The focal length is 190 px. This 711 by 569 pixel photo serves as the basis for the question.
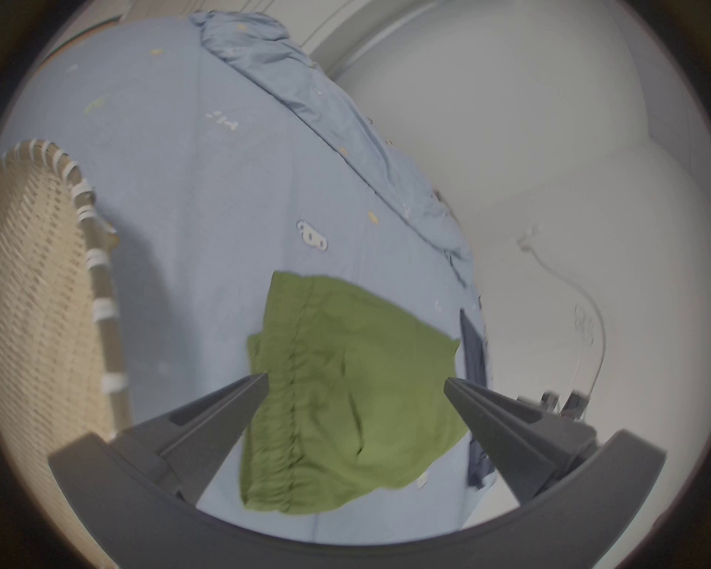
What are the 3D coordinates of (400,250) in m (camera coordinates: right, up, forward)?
(0.104, 0.080, 0.444)

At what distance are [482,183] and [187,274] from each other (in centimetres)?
186.6

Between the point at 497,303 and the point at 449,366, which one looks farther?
the point at 497,303

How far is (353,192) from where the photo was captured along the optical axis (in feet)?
1.23

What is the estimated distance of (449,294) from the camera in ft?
2.10

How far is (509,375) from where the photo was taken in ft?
2.46

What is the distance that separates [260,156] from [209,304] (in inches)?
8.53

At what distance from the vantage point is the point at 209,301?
13.7cm

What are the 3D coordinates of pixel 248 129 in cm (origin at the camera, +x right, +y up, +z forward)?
(-16.5, 23.9, 21.8)

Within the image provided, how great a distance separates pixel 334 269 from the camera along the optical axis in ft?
0.86

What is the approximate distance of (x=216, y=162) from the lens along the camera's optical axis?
171 mm

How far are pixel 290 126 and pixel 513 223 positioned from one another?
1.56 meters

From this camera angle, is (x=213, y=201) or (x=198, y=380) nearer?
(x=198, y=380)

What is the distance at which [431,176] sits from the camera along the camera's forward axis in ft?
4.43

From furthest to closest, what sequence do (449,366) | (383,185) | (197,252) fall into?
(383,185), (449,366), (197,252)

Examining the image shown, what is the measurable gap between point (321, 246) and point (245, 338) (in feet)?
0.51

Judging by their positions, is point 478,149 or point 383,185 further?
point 478,149

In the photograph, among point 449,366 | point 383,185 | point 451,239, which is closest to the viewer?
point 449,366

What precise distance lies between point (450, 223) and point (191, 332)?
2.847ft

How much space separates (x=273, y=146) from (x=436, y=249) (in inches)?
25.33

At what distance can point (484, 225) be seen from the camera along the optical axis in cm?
135.5

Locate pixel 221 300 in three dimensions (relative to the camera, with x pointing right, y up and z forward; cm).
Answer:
(-11.8, -1.4, 14.6)

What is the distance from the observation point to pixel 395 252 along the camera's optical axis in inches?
16.51
